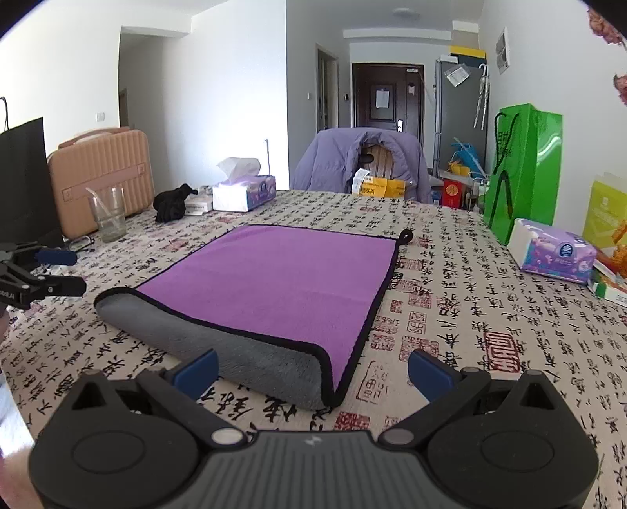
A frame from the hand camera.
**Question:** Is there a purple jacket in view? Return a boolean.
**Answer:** true

